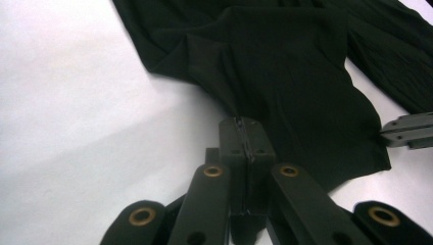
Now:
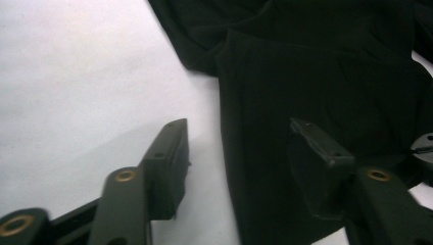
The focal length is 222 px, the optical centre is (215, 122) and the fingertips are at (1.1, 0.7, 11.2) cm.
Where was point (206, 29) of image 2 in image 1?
[168, 31]
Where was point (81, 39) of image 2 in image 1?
[41, 35]
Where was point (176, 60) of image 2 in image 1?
[137, 61]
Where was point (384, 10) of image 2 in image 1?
[326, 24]
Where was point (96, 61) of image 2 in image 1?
[58, 58]
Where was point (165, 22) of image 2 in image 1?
[128, 23]
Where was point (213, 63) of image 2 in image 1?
[174, 66]
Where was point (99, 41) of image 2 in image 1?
[61, 38]
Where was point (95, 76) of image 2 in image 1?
[57, 73]
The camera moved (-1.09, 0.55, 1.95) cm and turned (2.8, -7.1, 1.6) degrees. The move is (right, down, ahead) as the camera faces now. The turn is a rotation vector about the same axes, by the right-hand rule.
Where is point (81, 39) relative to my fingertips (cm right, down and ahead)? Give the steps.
Match in image 1: (41, 35)
Lens distortion: small
Without the rotation = (41, 35) rotated by (-2.8, 7.1, -1.6) degrees = (82, 58)
Disparity in y = 58 - 39 = 19 px
Pixels from centre = 58 - 122 = -64 px
Depth = (focal length * move down - pixels from centre * move ahead) / disparity = (222 * 0.55 - (-64) * 1.95) / 19 = (122.1 - (-124.8)) / 19 = 246.9 / 19 = 13.0 cm
Right of the camera ~ -8.0 cm
Down from the camera ~ -4.9 cm
From the fingertips = (right, down, depth) - fingertips = (-8.0, -4.9, 13.0) - (1.1, 0.7, 11.2) = (-9.1, -5.6, 1.8) cm
If I closed now, would that point be between the fingertips? no
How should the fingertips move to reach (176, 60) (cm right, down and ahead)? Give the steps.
Match in image 1: (137, 61)
Lens distortion: small
Without the rotation = (137, 61) rotated by (-2.8, 7.1, -1.6) degrees = (166, 76)
Disparity in y = 76 - 60 = 16 px
Pixels from centre = 76 - 122 = -46 px
Depth = (focal length * move down - pixels from centre * move ahead) / disparity = (222 * 0.55 - (-46) * 1.95) / 16 = (122.1 - (-89.7)) / 16 = 211.8 / 16 = 13.2 cm
Right of the camera = (x - centre x) * depth / focal length = (176 - 215) * 13.2 / 222 = -2.3 cm
Down from the camera = (y - centre y) * depth / focal length = (60 - 122) * 13.2 / 222 = -3.7 cm
From the fingertips = (right, down, depth) - fingertips = (-2.3, -3.7, 13.2) - (1.1, 0.7, 11.2) = (-3.4, -4.4, 2.0) cm
If I closed now, would that point be between the fingertips? no
